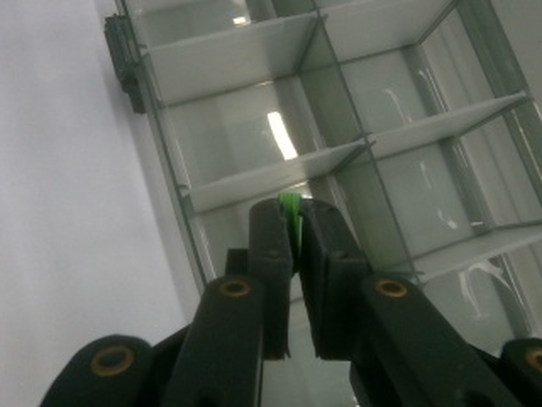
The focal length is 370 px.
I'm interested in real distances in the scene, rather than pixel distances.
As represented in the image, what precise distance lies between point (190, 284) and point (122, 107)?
3.17 inches

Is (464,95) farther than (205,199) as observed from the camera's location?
Yes

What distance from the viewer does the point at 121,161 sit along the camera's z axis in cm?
15.2

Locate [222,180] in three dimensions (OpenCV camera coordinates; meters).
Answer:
(-0.015, -0.007, 0.114)

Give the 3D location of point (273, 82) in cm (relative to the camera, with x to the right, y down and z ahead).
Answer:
(0.1, -5.5, 16.6)

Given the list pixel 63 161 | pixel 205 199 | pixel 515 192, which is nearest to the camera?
pixel 205 199

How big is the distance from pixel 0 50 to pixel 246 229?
0.131 m

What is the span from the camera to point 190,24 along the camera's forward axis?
0.542ft

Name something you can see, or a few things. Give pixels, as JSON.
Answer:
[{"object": "thin green chip", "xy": [288, 207]}]

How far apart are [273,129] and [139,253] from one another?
0.253 feet

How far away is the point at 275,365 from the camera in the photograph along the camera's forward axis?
0.484 ft

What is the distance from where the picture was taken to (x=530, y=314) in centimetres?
16.6

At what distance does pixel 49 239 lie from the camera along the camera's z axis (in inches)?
5.65

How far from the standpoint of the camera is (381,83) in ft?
0.567

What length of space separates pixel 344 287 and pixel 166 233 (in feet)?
0.328

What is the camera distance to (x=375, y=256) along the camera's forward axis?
146mm

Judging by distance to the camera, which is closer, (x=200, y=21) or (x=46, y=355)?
(x=46, y=355)

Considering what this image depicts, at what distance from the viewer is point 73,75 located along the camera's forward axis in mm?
155
